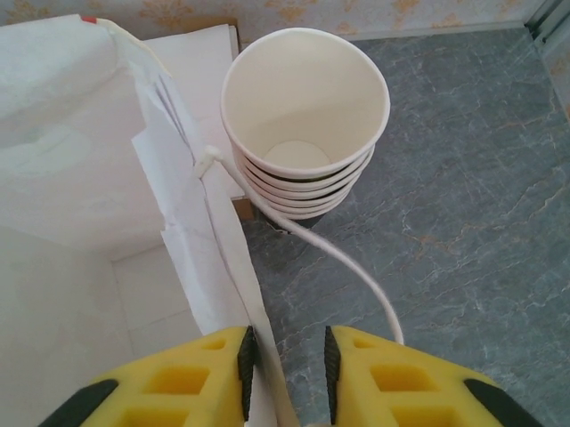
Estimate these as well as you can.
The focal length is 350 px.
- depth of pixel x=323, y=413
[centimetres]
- 31 cm from the camera.
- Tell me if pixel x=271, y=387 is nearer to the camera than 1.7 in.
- no
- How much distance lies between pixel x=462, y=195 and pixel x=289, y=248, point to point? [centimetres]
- Just about 20 cm.
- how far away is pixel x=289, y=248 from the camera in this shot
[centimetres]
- Its depth is about 35 cm.
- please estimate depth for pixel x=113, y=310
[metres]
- I'd say 0.30 m.
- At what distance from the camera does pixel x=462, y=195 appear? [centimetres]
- Close to 38 cm.
